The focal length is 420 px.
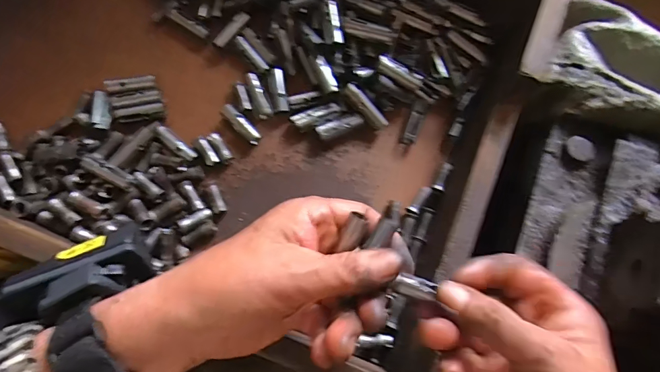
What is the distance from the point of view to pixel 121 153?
0.306 m

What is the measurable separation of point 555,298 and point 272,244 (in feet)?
0.499

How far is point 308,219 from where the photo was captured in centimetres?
22.5

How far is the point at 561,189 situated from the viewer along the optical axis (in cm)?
31.0

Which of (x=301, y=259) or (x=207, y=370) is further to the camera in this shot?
(x=207, y=370)

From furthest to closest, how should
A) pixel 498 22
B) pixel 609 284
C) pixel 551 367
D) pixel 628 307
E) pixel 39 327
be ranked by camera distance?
pixel 498 22 → pixel 609 284 → pixel 628 307 → pixel 39 327 → pixel 551 367

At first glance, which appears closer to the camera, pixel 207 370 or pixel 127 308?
pixel 127 308

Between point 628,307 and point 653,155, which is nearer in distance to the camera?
point 628,307

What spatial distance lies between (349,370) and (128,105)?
255 millimetres

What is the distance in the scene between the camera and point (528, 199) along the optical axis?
1.018ft

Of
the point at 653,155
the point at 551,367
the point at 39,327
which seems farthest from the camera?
the point at 653,155

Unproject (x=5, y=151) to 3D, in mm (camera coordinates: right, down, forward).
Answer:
(-243, -26, 312)

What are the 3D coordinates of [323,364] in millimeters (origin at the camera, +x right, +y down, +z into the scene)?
(-3, 86, 200)

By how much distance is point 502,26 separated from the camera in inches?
13.64

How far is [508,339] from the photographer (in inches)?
7.70

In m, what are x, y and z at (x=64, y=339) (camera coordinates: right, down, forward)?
(-0.123, 0.071, 0.193)

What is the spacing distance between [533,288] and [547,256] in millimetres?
74

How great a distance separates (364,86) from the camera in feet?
1.116

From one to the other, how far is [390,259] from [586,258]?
16.0 centimetres

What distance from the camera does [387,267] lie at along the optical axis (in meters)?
0.211

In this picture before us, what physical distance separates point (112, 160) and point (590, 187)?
1.148 feet

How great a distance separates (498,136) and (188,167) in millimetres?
229

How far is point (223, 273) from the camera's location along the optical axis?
199 millimetres
